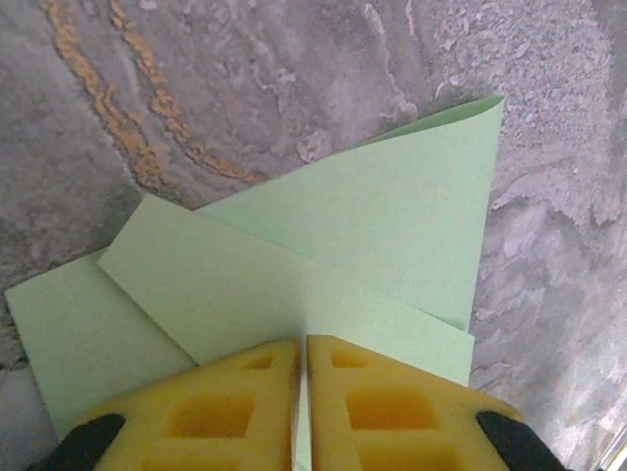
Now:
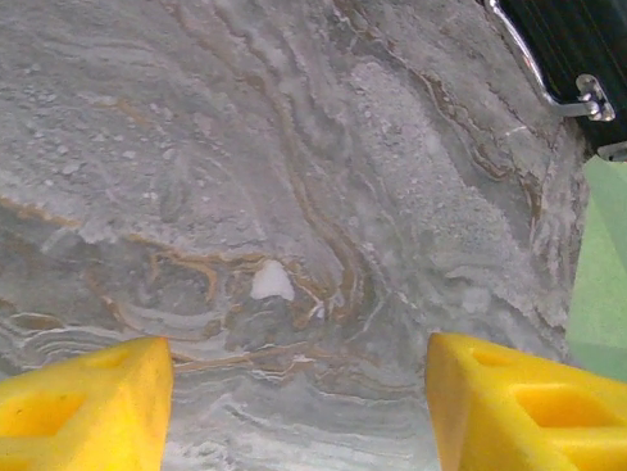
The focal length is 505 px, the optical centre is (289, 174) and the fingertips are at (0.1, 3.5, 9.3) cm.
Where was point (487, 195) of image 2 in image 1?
[601, 11]
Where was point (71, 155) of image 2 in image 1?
out of view
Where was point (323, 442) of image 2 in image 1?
out of view
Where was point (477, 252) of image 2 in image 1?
[551, 140]
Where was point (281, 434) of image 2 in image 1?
out of view
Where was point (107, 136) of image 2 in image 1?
out of view
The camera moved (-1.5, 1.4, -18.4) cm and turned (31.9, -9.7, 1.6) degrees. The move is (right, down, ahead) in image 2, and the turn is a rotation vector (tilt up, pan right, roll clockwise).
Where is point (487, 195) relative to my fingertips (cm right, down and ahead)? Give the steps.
Match in image 1: (601, 11)
Lens distortion: small
With the camera's turn undone = (601, 11) rotated by (-31.9, 9.7, -1.6) degrees = (723, 287)
Disparity in x = 723 - 487 = 236 px
Pixels from centre = 723 - 289 = 434 px
Depth = (focal length * move right - pixels from centre * move ahead) / disparity = (505 * (-1.5) - 434 * (-18.4)) / 236 = (-757.5 - (-7985.6)) / 236 = 7228.1 / 236 = 30.6 cm
Right of the camera = (x - centre x) * depth / focal length = (487 - 289) * 30.6 / 505 = 12.0 cm
Down from the camera = (y - centre y) * depth / focal length = (195 - 174) * 30.6 / 505 = 1.3 cm
From the fingertips = (right, down, depth) - fingertips = (12.0, 1.3, 30.6) - (0.1, 3.5, 9.3) = (11.9, -2.2, 21.3) cm
Would the fingertips close on that exact spot? no
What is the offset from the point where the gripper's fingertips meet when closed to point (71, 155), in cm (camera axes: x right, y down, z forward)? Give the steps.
Match in image 1: out of view, so can't triangulate
Depth ≈ 18.9 cm
Right of the camera = (x - centre x) * depth / focal length = (71 - 289) * 18.9 / 505 = -8.2 cm
Down from the camera = (y - centre y) * depth / focal length = (155 - 174) * 18.9 / 505 = -0.7 cm
From the fingertips = (right, down, depth) - fingertips = (-8.2, -0.7, 18.9) - (0.1, 3.5, 9.3) = (-8.3, -4.2, 9.6) cm
Would the fingertips close on that exact spot? no
